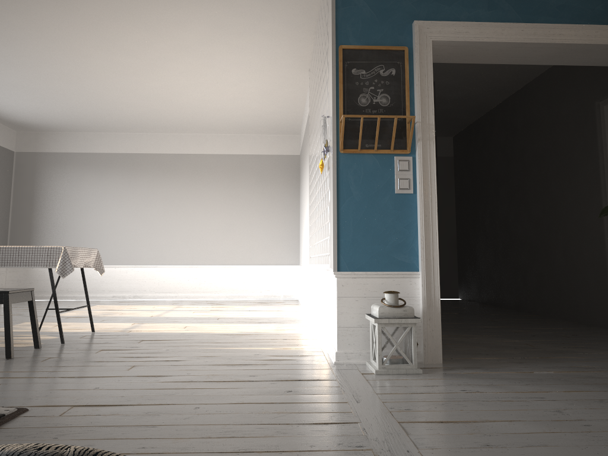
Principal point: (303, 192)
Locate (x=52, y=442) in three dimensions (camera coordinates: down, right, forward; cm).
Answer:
(92, -92, 193)

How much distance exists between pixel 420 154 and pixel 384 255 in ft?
2.40

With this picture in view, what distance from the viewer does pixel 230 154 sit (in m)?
9.67

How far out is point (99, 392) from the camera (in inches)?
106

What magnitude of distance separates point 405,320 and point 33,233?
8189mm

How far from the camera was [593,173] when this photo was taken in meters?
5.47

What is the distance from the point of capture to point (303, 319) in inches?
241

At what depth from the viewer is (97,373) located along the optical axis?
3.12 meters

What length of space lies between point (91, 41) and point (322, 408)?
4773 millimetres

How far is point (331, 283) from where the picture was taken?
3.88 meters

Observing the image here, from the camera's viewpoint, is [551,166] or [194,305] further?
[194,305]

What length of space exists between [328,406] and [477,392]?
82 cm

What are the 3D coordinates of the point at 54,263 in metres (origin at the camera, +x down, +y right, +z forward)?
(0.59, -2.04, 4.29)

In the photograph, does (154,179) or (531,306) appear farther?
(154,179)

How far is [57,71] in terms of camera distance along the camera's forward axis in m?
6.52

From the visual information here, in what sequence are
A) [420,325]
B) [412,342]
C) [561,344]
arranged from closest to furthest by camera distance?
[412,342]
[420,325]
[561,344]

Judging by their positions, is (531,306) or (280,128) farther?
(280,128)

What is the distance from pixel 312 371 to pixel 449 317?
3.59 metres

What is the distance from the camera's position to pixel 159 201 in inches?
374

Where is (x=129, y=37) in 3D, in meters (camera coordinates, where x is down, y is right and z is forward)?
(-1.63, -1.84, 5.53)

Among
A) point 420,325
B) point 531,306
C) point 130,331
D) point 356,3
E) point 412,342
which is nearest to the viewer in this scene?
point 412,342

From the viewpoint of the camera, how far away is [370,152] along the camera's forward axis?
11.9ft

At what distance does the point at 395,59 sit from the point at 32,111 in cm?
671
